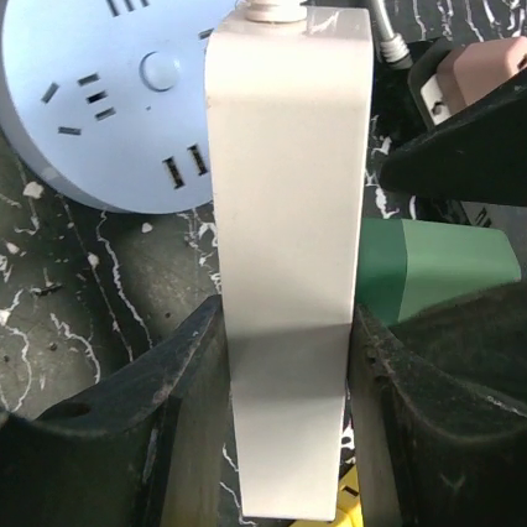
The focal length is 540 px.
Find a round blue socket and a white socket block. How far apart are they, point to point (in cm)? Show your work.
Round blue socket: at (111, 8), depth ≈ 18.8 cm
White socket block: at (286, 69), depth ≈ 9.3 cm
Offset in the image plane ≈ 8.3 cm
Depth offset = 18.8 - 9.3 = 9.5 cm
Straight-line distance = sqrt(offset in the image plane^2 + depth offset^2) = sqrt(8.3^2 + 9.5^2) = 12.6 cm
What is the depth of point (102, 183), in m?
0.192
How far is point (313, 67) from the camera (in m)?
0.093
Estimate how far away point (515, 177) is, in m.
0.179
